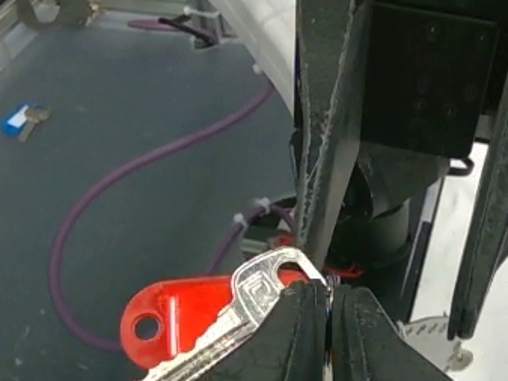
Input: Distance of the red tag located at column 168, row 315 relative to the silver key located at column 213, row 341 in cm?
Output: 1.3 centimeters.
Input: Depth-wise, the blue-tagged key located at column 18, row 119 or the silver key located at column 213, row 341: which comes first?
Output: The silver key.
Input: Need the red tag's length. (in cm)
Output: 2.7 centimeters.
